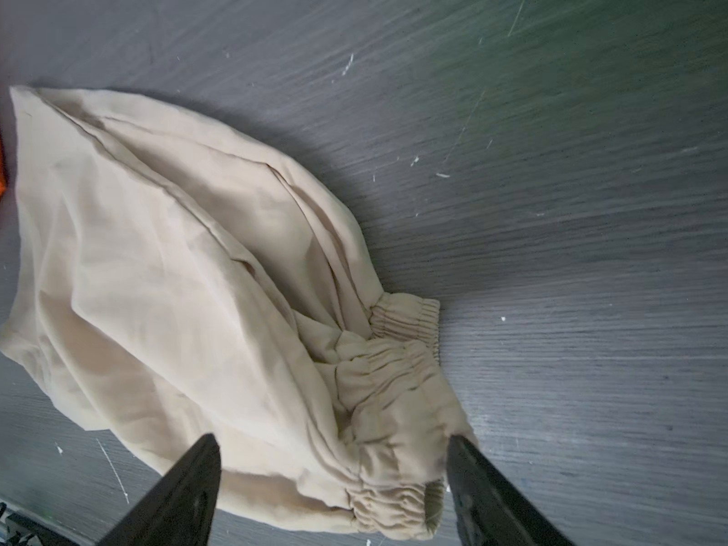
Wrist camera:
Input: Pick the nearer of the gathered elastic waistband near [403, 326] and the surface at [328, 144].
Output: the gathered elastic waistband near [403, 326]
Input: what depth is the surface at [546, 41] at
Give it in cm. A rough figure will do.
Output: 16 centimeters
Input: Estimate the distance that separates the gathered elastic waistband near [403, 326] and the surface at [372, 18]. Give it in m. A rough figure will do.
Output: 0.17 meters
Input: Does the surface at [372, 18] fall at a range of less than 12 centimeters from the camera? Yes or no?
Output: no
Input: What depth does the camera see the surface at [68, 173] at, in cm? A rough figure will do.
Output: 27 centimeters
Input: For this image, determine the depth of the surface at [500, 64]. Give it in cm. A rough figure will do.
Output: 16 centimeters
